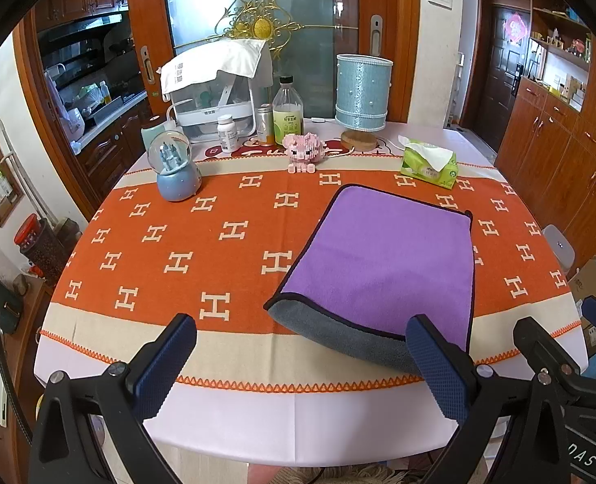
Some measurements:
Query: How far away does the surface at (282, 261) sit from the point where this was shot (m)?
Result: 0.393
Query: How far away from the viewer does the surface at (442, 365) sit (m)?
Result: 0.074
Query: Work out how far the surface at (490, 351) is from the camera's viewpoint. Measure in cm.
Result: 26.3
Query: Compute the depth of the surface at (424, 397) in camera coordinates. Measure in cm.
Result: 24.2
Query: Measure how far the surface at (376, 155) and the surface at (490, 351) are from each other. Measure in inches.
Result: 20.3
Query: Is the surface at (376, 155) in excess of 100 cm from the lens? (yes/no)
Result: no
